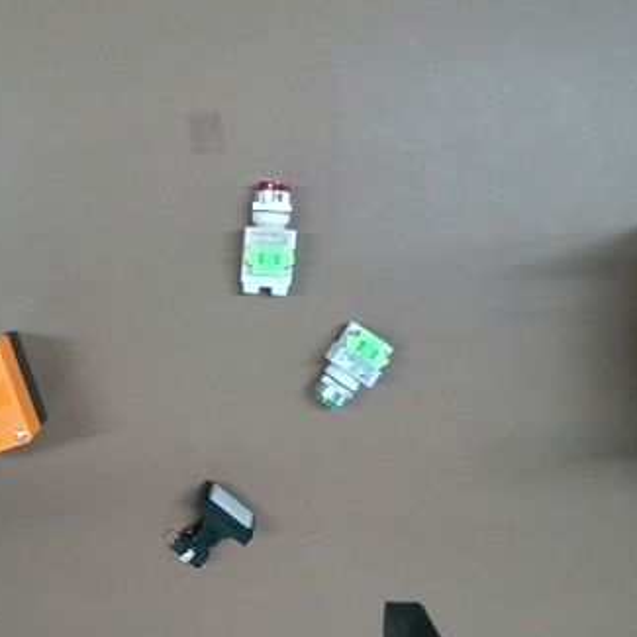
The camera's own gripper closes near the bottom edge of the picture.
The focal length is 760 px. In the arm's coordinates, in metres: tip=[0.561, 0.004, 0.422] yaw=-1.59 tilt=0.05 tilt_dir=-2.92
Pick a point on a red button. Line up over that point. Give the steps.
Red button: pixel (271, 236)
Going straight down, the gripper lands at: (192, 341)
Error right in the picture ≈ 0.059 m
Error up in the picture ≈ 0.080 m
Picture right, in the arm's axes = (cos(yaw), sin(yaw)) = (cos(-1.59), sin(-1.59)) = (-0.019, -1.000)
Picture up, in the arm's axes = (-sin(yaw), cos(yaw)) = (1.000, -0.019)
Move = error right × picture right + error up × picture up = 0.059 × (-0.019, -1.000) + 0.080 × (1.000, -0.019) = (0.079, -0.061) m
New position = tip + move = (0.561, 0.004) + (0.079, -0.061) = (0.640, -0.057) m
Distance to move = √(0.079² + (-0.061)²) = 0.100 m
Lined up before the move (within 0.02 m)? 0.100 ≥ 0.02, so no
